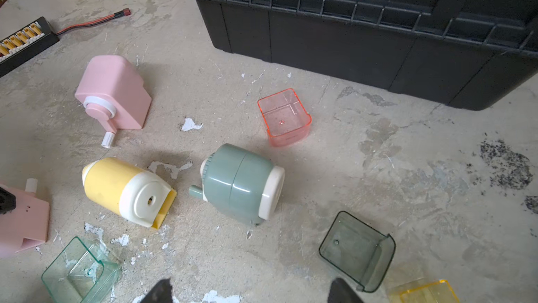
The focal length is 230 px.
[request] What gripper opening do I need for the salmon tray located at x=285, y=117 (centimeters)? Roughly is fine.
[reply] about 6 cm
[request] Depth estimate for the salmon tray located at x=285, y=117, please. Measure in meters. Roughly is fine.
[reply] about 0.32 m
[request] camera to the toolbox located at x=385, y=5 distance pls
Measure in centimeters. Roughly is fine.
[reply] about 23 cm
